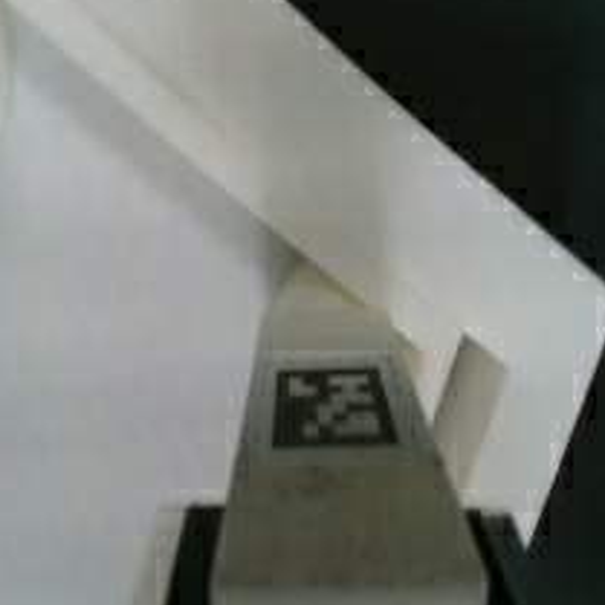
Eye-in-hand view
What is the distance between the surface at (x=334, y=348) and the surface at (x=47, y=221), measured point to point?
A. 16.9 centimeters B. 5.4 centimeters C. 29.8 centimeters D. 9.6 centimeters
D. 9.6 centimeters
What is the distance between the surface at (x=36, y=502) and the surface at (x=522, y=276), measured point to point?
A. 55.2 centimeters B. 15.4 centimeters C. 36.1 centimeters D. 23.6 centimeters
B. 15.4 centimeters
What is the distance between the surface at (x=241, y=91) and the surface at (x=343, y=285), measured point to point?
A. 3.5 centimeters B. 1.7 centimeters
A. 3.5 centimeters
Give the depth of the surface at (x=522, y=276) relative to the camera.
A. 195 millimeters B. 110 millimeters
B. 110 millimeters
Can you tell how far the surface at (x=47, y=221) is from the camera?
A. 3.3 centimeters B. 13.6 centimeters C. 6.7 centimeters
B. 13.6 centimeters
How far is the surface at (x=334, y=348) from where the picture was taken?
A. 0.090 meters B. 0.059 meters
A. 0.090 meters
